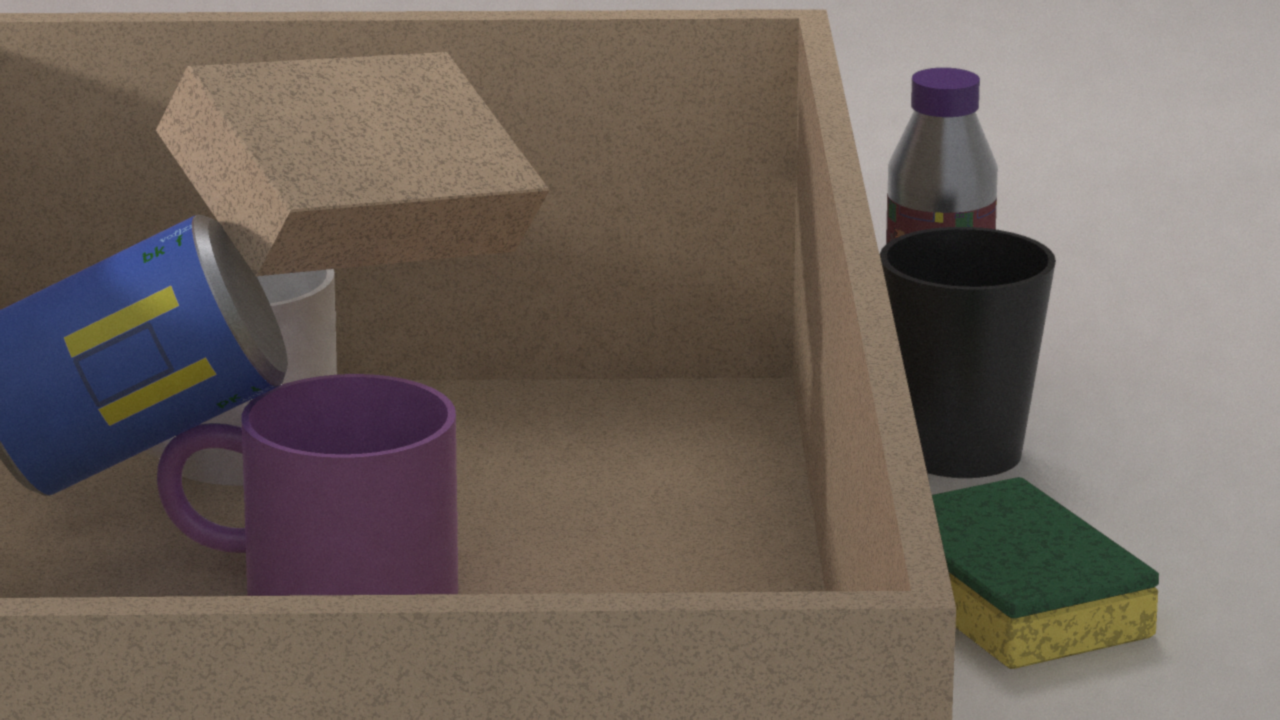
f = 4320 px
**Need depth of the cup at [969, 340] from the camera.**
1.79 meters

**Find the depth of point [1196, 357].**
1.95 meters

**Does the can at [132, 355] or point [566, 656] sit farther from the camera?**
the can at [132, 355]

